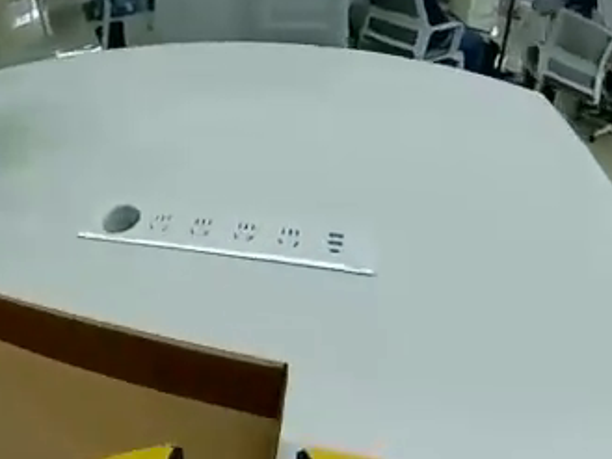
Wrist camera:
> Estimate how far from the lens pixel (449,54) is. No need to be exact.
2.18 m
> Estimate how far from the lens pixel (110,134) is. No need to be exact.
0.48 m
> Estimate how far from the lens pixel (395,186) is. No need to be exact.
0.43 m
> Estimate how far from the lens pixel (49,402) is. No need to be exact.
0.17 m
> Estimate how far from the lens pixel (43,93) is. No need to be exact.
0.62 m
